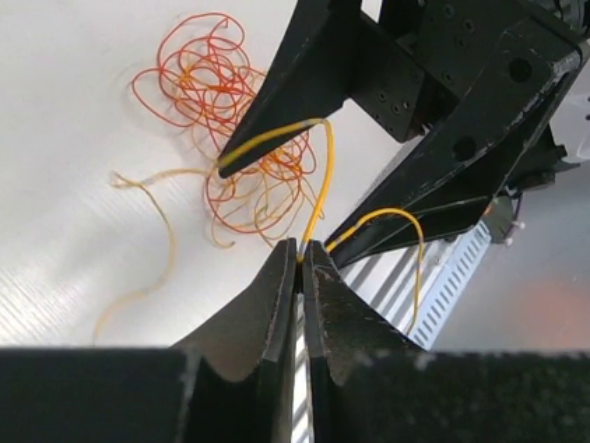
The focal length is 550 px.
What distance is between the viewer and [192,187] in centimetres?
48.7

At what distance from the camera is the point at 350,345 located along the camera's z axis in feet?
0.261

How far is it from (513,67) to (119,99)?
371 millimetres

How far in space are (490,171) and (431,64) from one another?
5.0 centimetres

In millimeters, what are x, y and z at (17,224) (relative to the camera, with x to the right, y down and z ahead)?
(-205, 2, 407)

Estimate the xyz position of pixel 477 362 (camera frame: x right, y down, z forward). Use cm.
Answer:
(1.1, 0.8, 3.3)

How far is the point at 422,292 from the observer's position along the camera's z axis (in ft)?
1.984

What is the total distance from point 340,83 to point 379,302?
0.358 m

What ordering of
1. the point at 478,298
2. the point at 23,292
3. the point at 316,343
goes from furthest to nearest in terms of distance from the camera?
the point at 478,298, the point at 23,292, the point at 316,343

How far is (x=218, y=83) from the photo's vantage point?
52.3cm

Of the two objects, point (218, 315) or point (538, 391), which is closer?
point (538, 391)

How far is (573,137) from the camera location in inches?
20.77

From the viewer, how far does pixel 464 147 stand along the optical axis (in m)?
0.192

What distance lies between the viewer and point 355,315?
9.3cm

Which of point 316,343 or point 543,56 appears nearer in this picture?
point 316,343

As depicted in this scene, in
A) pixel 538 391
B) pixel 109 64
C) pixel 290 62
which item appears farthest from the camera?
pixel 109 64

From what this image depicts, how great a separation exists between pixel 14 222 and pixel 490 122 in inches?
13.95

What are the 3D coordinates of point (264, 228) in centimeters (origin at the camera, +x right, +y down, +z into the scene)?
(-2.8, 0.6, 51.7)

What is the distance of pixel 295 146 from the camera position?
21.84 inches

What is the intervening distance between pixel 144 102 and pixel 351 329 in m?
0.434

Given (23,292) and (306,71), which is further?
(23,292)

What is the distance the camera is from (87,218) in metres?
0.434

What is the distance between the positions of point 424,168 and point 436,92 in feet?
0.178
